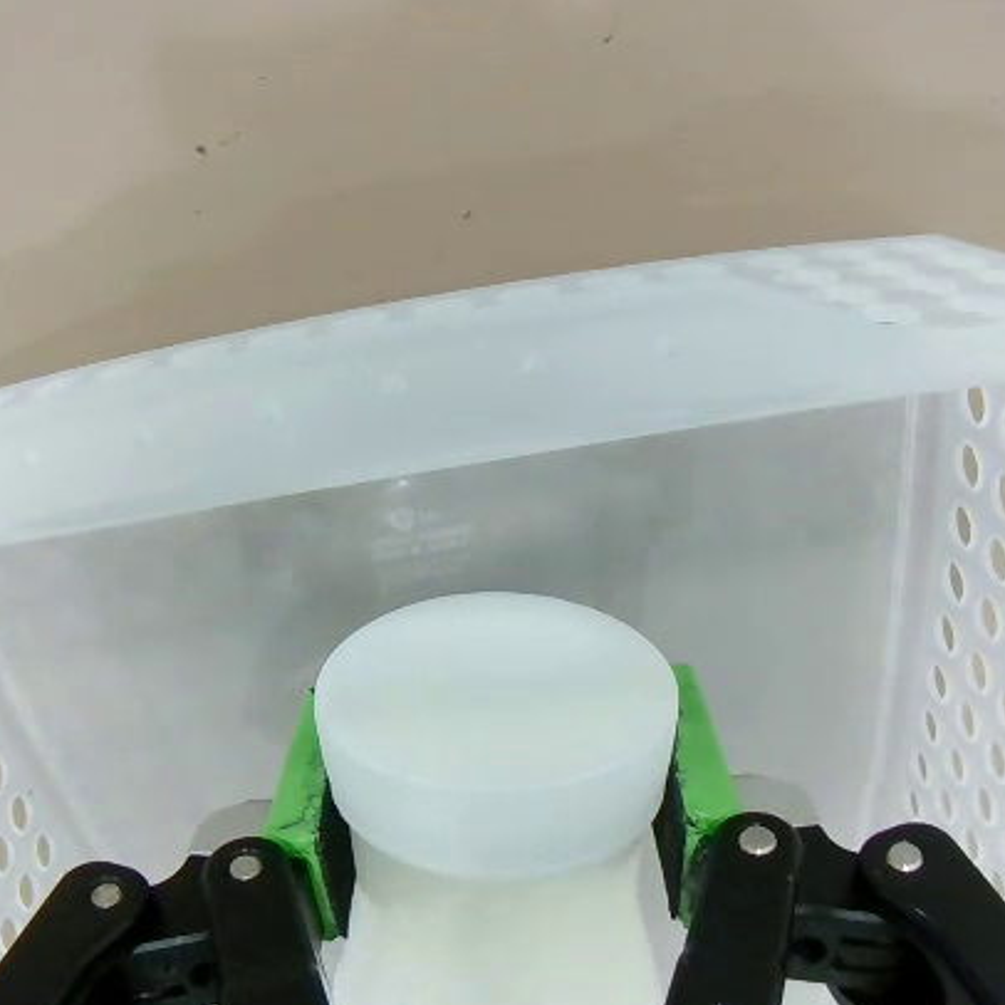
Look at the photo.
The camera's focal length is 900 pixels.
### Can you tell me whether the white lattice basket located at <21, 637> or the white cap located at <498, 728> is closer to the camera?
I'd say the white cap.

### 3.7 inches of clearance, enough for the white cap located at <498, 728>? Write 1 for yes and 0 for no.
1

